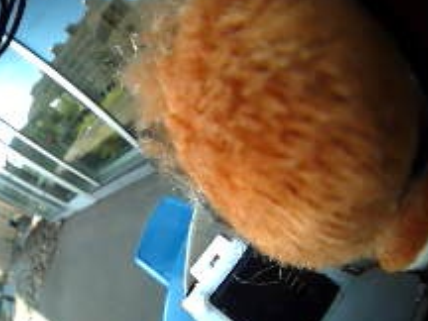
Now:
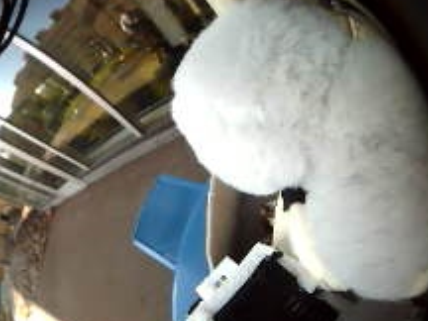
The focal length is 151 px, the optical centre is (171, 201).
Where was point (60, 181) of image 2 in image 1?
[71, 194]
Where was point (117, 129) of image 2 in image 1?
[128, 148]
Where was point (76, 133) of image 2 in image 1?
[87, 150]
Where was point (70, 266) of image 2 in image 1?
[74, 278]
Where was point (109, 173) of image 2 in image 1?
[118, 190]
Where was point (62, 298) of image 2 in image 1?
[63, 308]
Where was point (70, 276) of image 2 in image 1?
[73, 287]
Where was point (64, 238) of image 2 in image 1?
[70, 250]
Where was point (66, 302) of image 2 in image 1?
[67, 312]
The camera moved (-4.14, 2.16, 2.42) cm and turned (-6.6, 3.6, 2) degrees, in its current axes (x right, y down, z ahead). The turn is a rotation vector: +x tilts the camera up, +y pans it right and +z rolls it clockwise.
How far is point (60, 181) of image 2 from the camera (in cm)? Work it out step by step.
In image 1: (71, 194)
Lens distortion: too large to triangulate
Depth by eye: about 243.5 cm
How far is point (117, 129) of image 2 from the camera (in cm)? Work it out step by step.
In image 1: (128, 148)
Lens distortion: too large to triangulate
Depth by eye: about 161.1 cm
